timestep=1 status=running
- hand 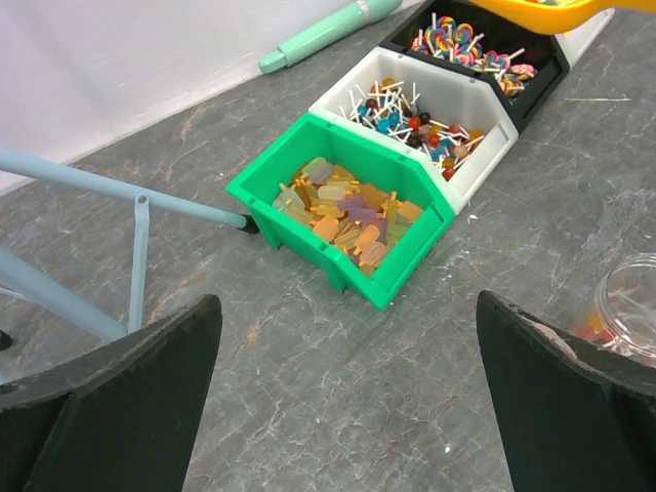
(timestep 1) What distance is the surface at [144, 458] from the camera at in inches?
Its depth is about 3.7 inches.

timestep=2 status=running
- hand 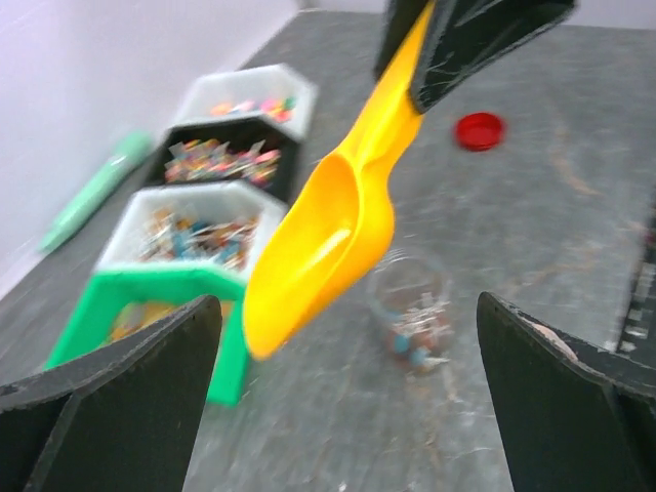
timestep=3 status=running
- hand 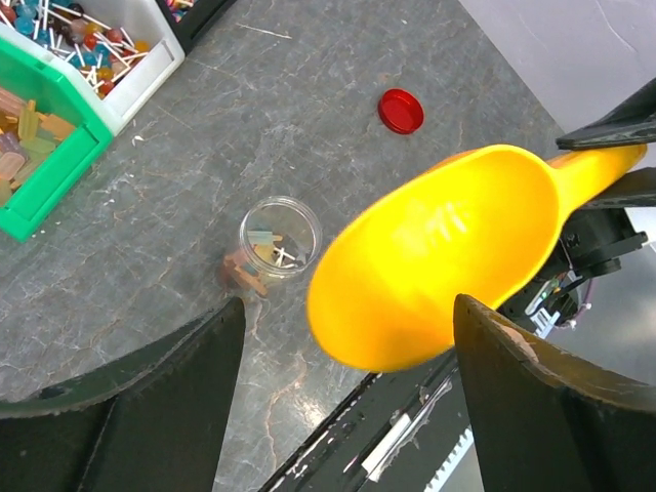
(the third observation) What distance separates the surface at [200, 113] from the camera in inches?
19.0 inches or so.

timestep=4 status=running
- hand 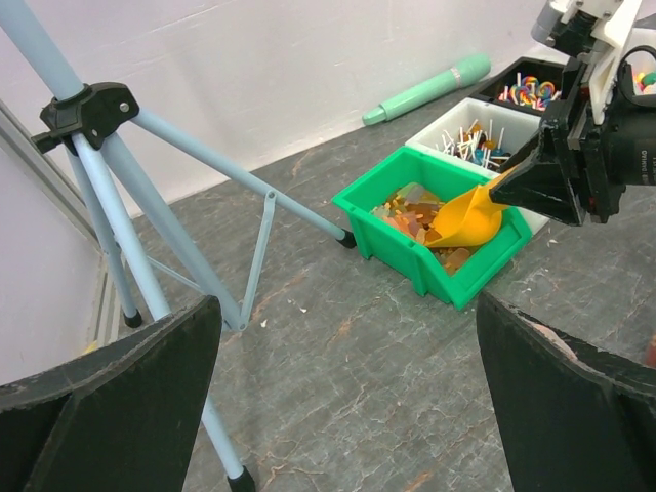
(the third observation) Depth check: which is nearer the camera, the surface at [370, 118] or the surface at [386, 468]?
The surface at [386, 468] is the nearer one.

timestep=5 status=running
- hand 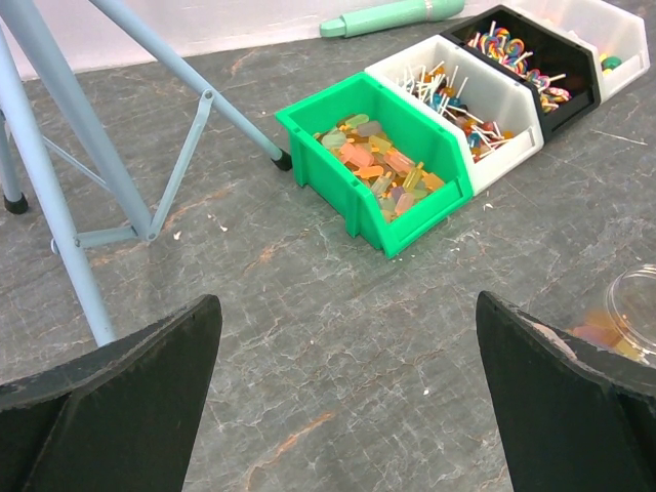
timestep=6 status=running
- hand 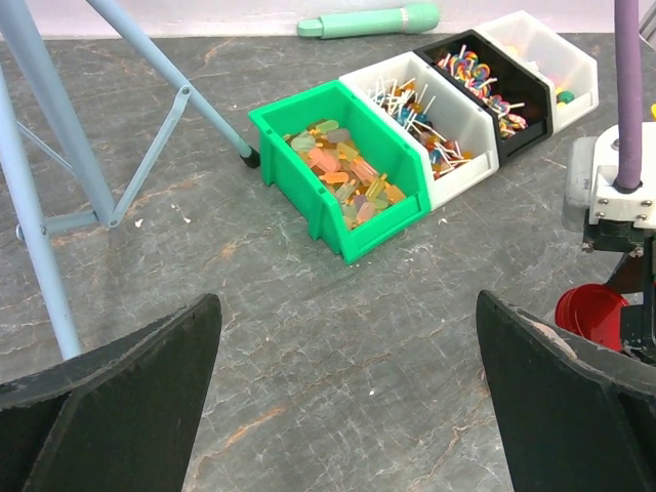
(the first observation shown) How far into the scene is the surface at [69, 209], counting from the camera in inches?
Roughly 22.6 inches.

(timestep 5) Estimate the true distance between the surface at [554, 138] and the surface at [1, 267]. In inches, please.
My estimate is 24.7 inches.

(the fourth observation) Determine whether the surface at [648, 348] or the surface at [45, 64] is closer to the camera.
The nearer one is the surface at [45, 64].

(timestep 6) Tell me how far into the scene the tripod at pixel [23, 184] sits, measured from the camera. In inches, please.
I'd say 10.6 inches.

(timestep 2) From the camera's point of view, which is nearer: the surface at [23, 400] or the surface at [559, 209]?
Closer: the surface at [23, 400]

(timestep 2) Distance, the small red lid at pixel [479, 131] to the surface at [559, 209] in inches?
Looks like 6.2 inches.

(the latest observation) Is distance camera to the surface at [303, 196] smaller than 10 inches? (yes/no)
no

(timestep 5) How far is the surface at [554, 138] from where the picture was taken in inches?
That's 21.1 inches.

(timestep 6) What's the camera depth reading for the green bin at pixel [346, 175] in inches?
It's 20.1 inches away.

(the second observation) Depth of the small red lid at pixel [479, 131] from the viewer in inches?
The depth is 22.5 inches.

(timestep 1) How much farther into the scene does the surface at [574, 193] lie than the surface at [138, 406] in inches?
Roughly 13.4 inches farther from the camera.

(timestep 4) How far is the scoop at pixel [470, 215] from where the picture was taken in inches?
Depth: 16.1 inches.

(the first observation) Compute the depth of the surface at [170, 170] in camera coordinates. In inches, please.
22.5 inches from the camera.

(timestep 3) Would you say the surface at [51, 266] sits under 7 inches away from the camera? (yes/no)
no

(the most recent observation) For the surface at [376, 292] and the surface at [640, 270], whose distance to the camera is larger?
The farther one is the surface at [376, 292].

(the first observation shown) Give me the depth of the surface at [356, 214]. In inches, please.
17.5 inches.

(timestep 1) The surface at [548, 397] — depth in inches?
About 3.6 inches from the camera.

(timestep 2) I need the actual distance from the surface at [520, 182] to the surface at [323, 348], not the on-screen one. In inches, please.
roughly 11.8 inches

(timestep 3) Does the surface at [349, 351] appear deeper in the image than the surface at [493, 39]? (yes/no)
no

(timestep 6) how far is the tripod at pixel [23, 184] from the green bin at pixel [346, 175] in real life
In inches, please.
Close to 12.5 inches.

